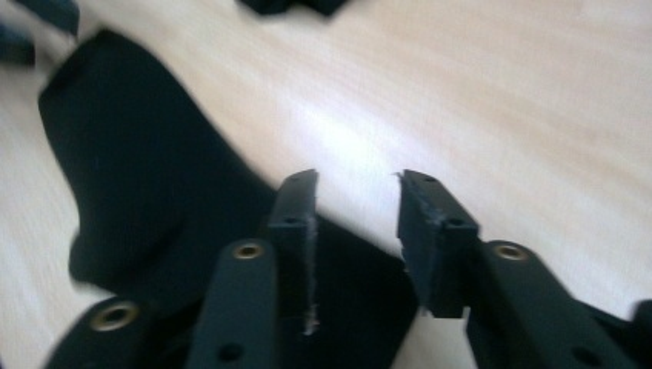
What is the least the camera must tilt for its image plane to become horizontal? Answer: 30 deg
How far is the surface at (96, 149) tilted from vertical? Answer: 86 deg
